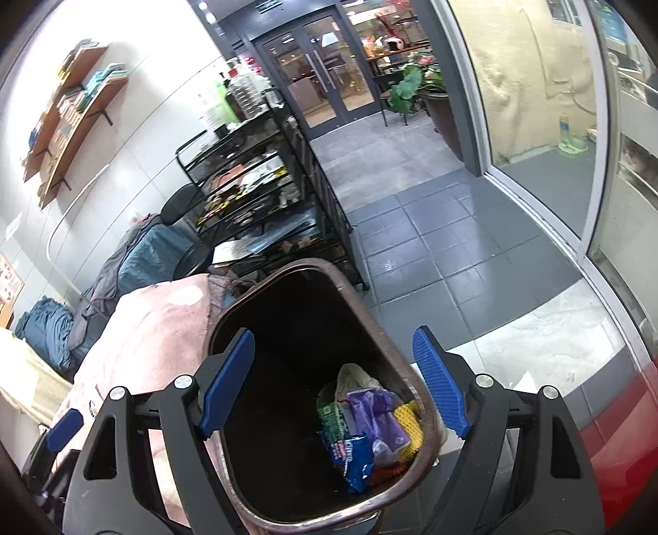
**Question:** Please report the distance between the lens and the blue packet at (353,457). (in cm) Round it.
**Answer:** 31

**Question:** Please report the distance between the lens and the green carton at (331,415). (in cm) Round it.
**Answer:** 39

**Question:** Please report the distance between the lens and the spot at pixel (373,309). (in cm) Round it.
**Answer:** 104

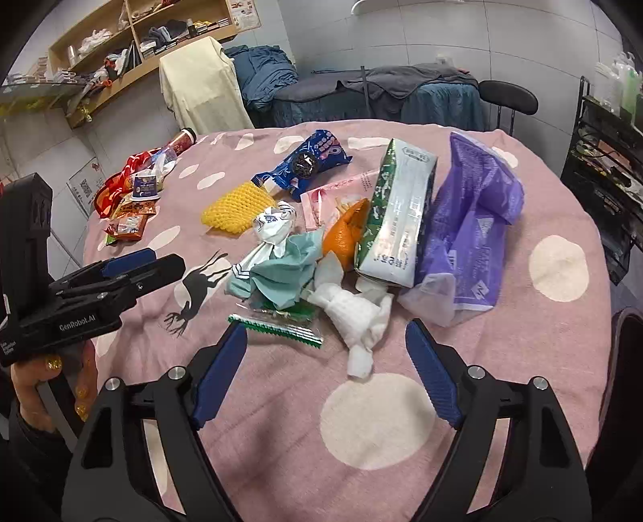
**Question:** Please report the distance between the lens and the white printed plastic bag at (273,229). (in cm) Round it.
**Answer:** 22

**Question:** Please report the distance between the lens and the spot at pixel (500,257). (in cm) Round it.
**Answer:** 16

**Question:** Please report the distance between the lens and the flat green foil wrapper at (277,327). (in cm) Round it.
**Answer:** 17

